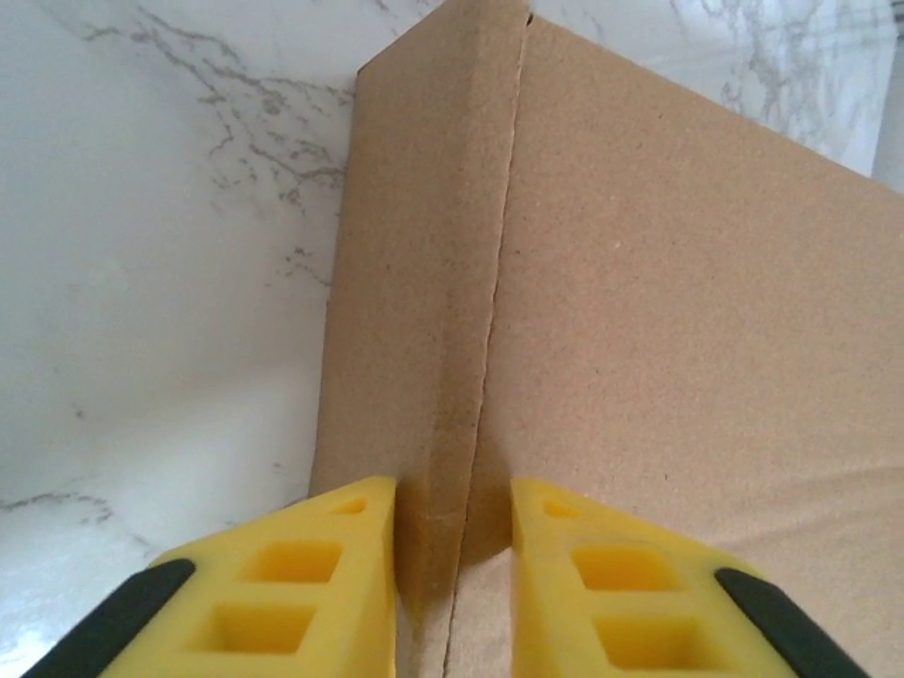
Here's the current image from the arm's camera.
<question>how far is the cardboard located at (613, 293) away from the gripper tips
(Unit: cm) Tell me briefly.</question>
<answer>I estimate 5.5 centimeters.</answer>
